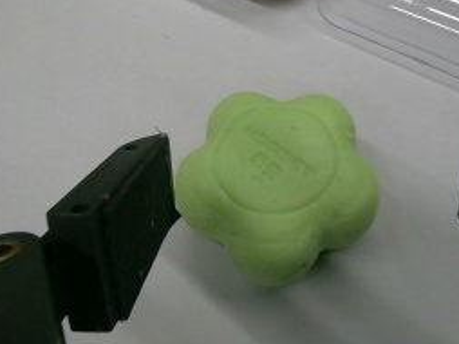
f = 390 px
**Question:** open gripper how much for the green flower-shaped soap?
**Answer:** About 6.3 centimetres

